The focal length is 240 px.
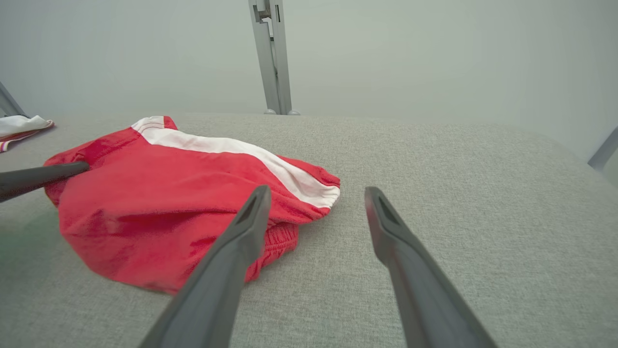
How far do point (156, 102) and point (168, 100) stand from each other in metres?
0.05

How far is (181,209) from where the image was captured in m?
0.17

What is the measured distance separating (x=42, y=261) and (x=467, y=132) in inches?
20.25

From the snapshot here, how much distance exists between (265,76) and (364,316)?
2.090 feet

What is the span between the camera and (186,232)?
6.55 inches

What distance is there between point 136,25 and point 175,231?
0.71 metres

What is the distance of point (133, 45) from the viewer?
64.8 cm

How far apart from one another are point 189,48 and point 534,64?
0.88 metres

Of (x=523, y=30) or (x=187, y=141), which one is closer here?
(x=187, y=141)

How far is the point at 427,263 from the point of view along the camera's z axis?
0.07m

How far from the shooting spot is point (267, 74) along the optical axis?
65.8 centimetres

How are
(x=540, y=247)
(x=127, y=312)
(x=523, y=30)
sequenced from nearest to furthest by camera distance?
(x=127, y=312) < (x=540, y=247) < (x=523, y=30)

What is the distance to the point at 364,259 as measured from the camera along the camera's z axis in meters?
0.19

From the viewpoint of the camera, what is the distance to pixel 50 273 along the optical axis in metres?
0.19

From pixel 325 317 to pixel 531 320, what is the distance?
140 mm

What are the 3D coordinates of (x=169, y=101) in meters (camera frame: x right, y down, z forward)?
(-0.435, -0.218, 0.743)

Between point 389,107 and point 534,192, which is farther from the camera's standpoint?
point 389,107

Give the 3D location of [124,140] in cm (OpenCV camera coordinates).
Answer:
(-21.1, -3.5, 27.1)

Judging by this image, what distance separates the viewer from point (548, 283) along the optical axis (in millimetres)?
172

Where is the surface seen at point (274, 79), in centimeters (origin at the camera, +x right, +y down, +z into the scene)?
(-9.4, -25.7, 66.5)

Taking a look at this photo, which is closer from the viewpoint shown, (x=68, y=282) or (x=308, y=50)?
(x=68, y=282)

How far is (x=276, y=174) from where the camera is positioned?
0.658 feet

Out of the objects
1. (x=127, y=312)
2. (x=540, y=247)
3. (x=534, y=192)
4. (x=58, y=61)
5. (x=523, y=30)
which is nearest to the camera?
(x=127, y=312)
